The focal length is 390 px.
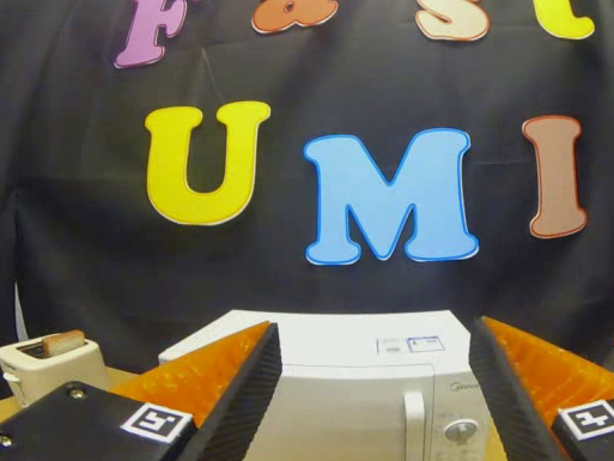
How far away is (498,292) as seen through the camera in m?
0.732

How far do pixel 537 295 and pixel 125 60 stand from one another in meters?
1.219

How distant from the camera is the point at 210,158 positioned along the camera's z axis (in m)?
0.851

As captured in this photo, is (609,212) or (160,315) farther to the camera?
(160,315)

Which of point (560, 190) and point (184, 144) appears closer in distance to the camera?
point (560, 190)

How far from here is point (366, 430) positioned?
0.405 meters

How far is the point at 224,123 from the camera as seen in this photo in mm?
850

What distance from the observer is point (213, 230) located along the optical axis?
844 millimetres

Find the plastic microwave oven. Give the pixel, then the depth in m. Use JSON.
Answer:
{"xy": [351, 406], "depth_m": 0.407}

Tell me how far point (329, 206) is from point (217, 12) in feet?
2.221

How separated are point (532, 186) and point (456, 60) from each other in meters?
0.364

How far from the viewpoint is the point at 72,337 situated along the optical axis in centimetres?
59.8

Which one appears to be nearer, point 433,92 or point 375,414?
point 375,414

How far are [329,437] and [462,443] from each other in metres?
0.156

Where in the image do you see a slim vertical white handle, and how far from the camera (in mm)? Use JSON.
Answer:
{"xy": [415, 429], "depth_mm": 380}

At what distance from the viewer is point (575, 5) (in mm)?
672

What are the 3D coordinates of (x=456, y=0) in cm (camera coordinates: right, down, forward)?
(34.5, -63.5, 74.2)

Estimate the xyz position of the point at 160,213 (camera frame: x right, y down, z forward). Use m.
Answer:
(-0.337, -0.033, 0.861)

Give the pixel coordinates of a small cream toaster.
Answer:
[48,364]

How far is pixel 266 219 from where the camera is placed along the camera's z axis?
2.718ft
